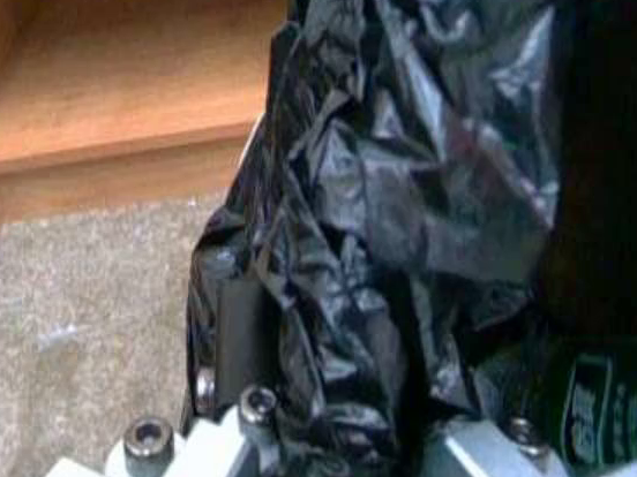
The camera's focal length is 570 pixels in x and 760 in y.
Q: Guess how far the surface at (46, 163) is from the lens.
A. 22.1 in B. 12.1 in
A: A
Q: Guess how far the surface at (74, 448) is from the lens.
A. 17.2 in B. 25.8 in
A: A
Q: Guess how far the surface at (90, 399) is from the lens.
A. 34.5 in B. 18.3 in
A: B
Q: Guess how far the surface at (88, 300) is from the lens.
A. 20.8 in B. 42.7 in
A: A
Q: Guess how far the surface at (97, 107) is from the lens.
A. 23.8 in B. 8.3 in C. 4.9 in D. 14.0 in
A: A
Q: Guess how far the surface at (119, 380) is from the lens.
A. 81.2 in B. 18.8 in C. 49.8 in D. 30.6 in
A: B
